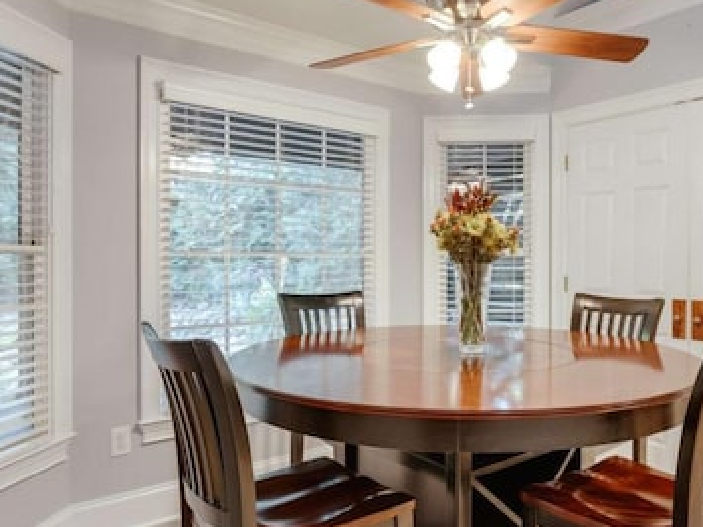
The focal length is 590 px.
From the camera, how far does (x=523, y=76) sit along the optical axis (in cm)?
370

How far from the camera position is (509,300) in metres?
3.82

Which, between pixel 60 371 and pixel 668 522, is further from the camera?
pixel 60 371

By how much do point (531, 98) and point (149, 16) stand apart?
226 centimetres

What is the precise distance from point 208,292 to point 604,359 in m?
2.00

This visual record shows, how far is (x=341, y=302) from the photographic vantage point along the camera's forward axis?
2.94 m

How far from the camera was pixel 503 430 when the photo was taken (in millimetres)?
1344

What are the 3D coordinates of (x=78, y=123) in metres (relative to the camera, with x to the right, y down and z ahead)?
(-1.15, -0.60, 2.72)

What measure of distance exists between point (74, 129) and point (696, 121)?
296 cm

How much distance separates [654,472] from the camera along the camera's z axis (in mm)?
1647

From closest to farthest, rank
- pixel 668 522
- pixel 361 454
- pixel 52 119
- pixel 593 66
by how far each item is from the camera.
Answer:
pixel 668 522
pixel 361 454
pixel 52 119
pixel 593 66

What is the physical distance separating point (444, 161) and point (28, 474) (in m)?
2.81

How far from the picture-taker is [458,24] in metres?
1.88

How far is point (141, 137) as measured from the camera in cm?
288

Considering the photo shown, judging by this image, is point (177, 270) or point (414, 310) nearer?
point (177, 270)

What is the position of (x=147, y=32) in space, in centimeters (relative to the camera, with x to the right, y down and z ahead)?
(-92, -107, 290)

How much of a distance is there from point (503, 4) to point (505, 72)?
28cm

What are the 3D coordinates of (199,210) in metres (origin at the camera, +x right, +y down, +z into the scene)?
(-0.74, -0.26, 3.08)

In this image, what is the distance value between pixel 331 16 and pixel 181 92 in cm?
82

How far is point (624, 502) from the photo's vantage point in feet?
4.85

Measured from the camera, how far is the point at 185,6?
2935mm

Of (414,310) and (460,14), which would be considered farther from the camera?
(414,310)

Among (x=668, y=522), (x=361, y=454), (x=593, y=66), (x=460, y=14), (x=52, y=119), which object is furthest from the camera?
(x=593, y=66)
